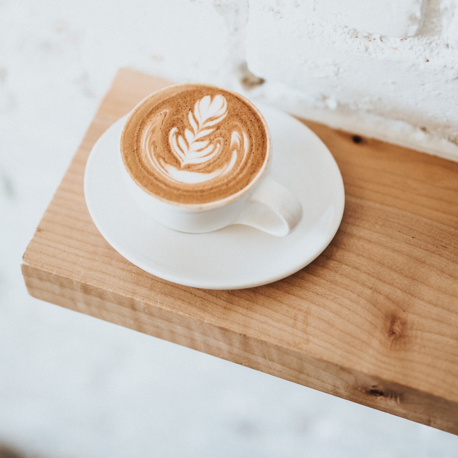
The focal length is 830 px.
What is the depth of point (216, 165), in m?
0.482
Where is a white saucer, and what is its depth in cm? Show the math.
Pixel: (229, 243)
Edges: (97, 225), (344, 205)
Apparent size = sqrt((344 - 97)**2 + (225 - 205)**2) = 248 px
Real size ~ 15.0 cm
Distance from the camera = focal length * real size / apparent size = 830 * 15.0 / 248 = 50.2 cm
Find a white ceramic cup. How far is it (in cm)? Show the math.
Pixel: (225, 211)
Edges: (132, 196), (301, 209)
Apparent size = sqrt((301 - 132)**2 + (209 - 196)**2) = 169 px
Real size ~ 9.8 cm
Distance from the camera = focal length * real size / apparent size = 830 * 9.8 / 169 = 48.1 cm
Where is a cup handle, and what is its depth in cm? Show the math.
Pixel: (271, 208)
Edges: (244, 207), (301, 211)
Apparent size = sqrt((301 - 244)**2 + (211 - 207)**2) = 57 px
Real size ~ 3.3 cm
Distance from the camera = focal length * real size / apparent size = 830 * 3.3 / 57 = 48.1 cm
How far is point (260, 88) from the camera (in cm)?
59.2
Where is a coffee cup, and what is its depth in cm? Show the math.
Pixel: (203, 162)
Edges: (130, 114), (296, 222)
Apparent size = sqrt((296 - 130)**2 + (222 - 114)**2) = 198 px
Real size ~ 11.7 cm
Distance from the camera = focal length * real size / apparent size = 830 * 11.7 / 198 = 49.0 cm
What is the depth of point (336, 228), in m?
0.511
